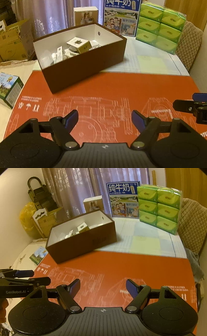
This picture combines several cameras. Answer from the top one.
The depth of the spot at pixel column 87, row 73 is 16.7 in.
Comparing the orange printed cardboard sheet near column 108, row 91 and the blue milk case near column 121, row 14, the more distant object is the blue milk case.
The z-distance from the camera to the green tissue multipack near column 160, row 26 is 20.8 in.
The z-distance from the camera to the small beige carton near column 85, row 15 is 21.2 in.
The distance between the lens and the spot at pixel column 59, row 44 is 20.4 in.
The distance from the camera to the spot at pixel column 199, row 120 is 4.0 in.
